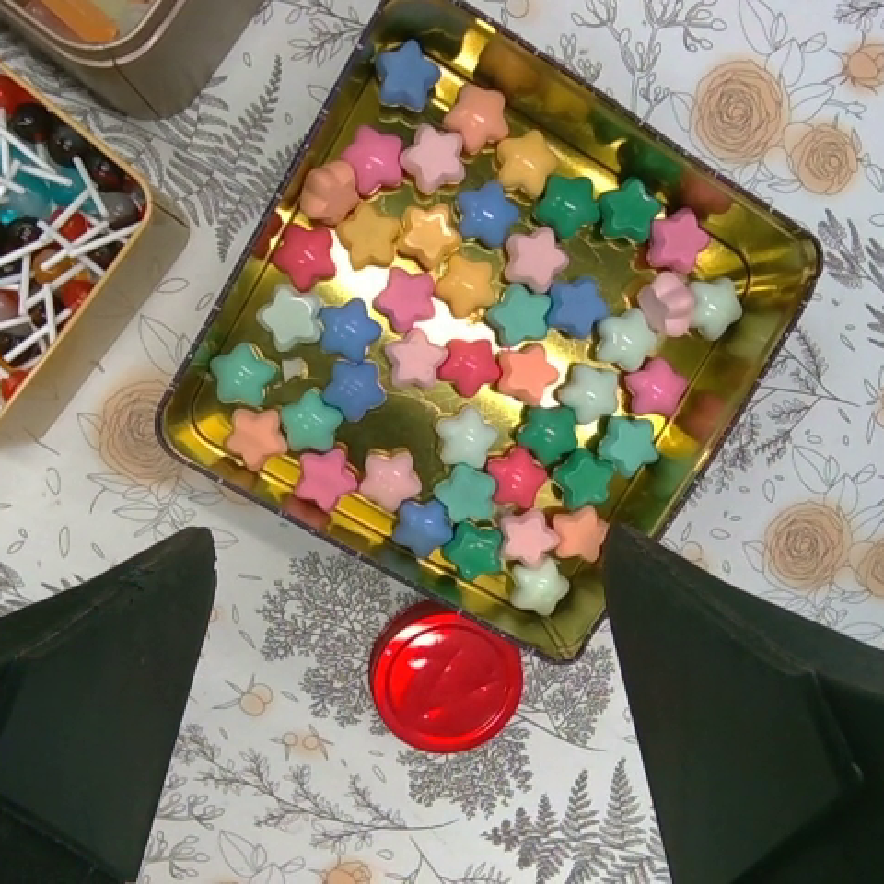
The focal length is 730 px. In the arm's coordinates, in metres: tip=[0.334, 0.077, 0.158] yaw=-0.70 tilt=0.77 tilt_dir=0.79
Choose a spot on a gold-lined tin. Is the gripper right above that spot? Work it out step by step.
Gold-lined tin: pixel (601, 142)
Spot straight below the gripper: (388, 464)
Error right in the image: about 0.077 m
Error up in the image: about 0.117 m
Image right, in the arm's axes = (cos(yaw), sin(yaw)) = (cos(-0.70), sin(-0.70)) = (0.765, -0.644)
Image up, in the arm's axes = (-sin(yaw), cos(yaw)) = (0.644, 0.765)
Move = error right * image right + error up * image up = 0.077 * (0.765, -0.644) + 0.117 * (0.644, 0.765) = (0.134, 0.040) m
Target = tip + move = (0.334, 0.077) + (0.134, 0.040) = (0.468, 0.117) m
Length of the move = sqrt(0.134^2 + 0.040^2) = 0.140 m
Lined up (within 0.02 m)? 0.140 >= 0.02, so no
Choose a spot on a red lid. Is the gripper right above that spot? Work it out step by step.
Red lid: pixel (444, 676)
Spot straight below the gripper: (388, 464)
Error right in the image: about 0.023 m
Error up in the image: about -0.088 m
Image right, in the arm's axes = (cos(yaw), sin(yaw)) = (cos(-0.70), sin(-0.70)) = (0.765, -0.644)
Image up, in the arm's axes = (-sin(yaw), cos(yaw)) = (0.644, 0.765)
Move = error right * image right + error up * image up = 0.023 * (0.765, -0.644) + (-0.088) * (0.644, 0.765) = (-0.039, -0.082) m
Target = tip + move = (0.334, 0.077) + (-0.039, -0.082) = (0.295, -0.005) m
Length of the move = sqrt((-0.039)^2 + (-0.082)^2) = 0.091 m
Lined up (within 0.02 m)? 0.091 >= 0.02, so no
